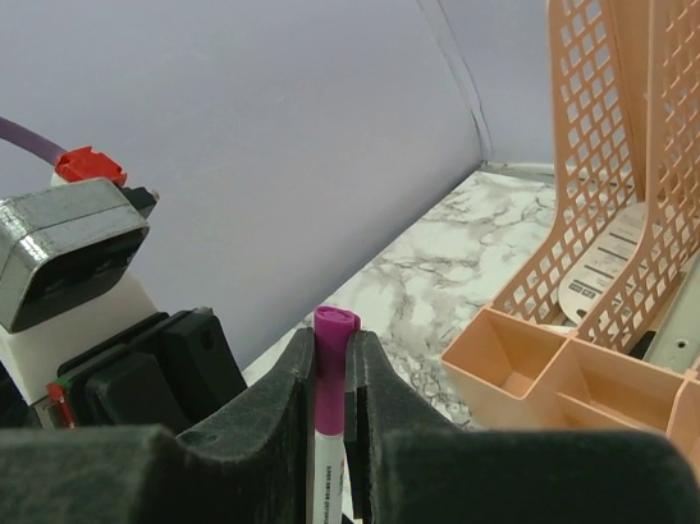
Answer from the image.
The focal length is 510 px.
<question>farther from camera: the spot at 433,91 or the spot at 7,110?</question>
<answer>the spot at 433,91</answer>
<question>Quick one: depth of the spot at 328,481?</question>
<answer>0.161 m</answer>
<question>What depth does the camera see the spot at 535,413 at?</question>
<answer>0.353 m</answer>
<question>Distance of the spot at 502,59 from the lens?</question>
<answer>0.670 m</answer>
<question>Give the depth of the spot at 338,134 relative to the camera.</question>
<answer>0.695 m</answer>
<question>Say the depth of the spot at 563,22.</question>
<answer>0.403 m</answer>
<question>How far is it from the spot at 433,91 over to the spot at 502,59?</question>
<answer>0.112 m</answer>
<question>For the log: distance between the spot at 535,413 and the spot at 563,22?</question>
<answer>0.307 m</answer>
